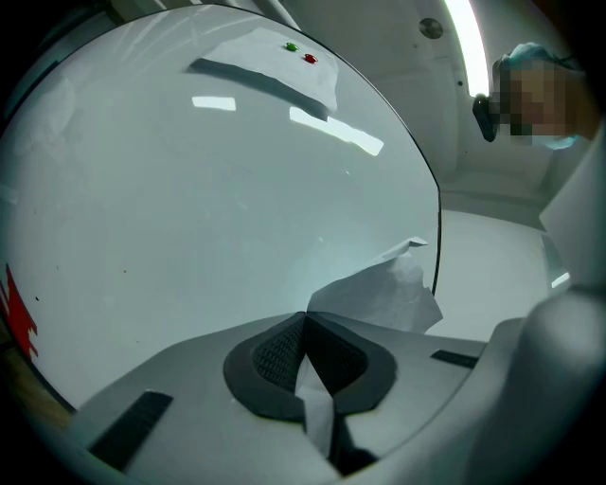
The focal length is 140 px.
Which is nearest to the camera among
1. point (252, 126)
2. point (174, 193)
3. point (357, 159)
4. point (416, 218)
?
point (174, 193)

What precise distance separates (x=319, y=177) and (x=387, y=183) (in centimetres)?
14.1

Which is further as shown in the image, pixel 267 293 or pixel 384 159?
pixel 384 159

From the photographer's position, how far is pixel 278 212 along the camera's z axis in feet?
0.37

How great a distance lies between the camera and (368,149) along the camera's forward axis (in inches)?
7.53

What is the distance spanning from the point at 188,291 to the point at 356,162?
0.732 ft

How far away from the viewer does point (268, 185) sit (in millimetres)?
112

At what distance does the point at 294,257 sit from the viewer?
4.61 inches

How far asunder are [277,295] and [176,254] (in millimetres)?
79

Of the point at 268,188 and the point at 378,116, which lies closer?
the point at 268,188

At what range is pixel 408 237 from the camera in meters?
0.22

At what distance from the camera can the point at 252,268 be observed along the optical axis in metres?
0.10

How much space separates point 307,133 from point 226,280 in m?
0.17

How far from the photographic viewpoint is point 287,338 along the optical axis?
0.08 metres

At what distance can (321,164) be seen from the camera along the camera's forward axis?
141 millimetres

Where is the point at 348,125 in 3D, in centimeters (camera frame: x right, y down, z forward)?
(6.8, -17.7, 17.6)

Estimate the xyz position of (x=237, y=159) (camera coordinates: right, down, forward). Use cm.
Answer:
(-5.4, -6.7, 10.1)

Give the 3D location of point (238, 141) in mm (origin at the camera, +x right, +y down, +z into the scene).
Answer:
(-57, -86, 101)

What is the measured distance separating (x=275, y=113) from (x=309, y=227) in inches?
5.11

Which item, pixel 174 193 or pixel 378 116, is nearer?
pixel 174 193

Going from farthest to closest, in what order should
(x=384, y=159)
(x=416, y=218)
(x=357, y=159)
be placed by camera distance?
(x=416, y=218), (x=384, y=159), (x=357, y=159)

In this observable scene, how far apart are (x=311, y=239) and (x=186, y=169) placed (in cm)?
11.7

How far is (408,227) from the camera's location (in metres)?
0.22
